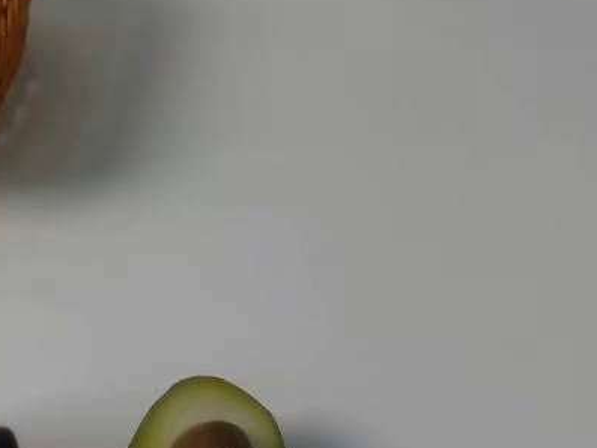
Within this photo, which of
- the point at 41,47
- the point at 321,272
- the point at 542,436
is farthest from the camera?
the point at 41,47

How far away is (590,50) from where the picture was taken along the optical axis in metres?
0.594

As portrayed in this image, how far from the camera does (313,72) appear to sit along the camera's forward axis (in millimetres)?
587

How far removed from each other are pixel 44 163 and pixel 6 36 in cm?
7.7

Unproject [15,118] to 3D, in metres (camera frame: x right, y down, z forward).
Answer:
(-0.172, -0.065, 0.565)

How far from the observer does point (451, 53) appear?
597mm

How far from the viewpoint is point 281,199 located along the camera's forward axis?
51.2 centimetres

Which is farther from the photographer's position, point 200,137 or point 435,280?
point 200,137

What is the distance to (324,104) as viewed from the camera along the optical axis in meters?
0.566

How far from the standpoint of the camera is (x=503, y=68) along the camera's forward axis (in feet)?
1.918

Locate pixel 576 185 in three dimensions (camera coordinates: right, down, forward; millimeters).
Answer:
(159, -22, 511)

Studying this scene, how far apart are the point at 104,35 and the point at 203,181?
0.160 m

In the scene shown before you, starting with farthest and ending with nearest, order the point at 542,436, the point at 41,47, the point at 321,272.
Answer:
the point at 41,47 > the point at 321,272 > the point at 542,436

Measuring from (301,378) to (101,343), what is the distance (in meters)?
0.100

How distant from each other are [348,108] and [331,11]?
104mm

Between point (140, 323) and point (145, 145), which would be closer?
point (140, 323)

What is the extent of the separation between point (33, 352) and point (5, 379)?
0.018 metres

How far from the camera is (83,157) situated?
1.774 feet

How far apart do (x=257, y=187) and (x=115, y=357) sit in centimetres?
13.1

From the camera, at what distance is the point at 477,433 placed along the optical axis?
0.409 m

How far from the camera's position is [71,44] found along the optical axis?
614 millimetres

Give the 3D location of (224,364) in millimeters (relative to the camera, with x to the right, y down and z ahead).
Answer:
(-36, 68, 440)
